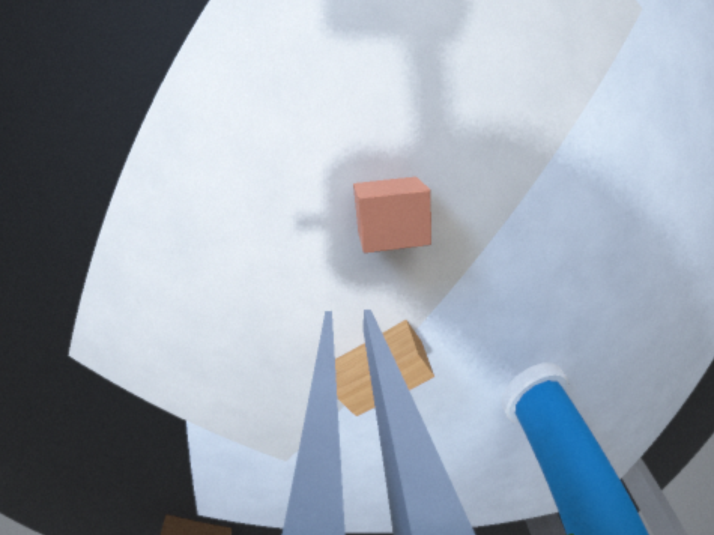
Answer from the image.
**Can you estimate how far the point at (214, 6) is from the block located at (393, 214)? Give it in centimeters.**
around 21.1cm

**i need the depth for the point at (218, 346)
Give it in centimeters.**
around 35.5cm

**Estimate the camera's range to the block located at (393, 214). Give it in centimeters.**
around 26.4cm

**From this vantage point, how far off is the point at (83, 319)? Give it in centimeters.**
around 32.9cm

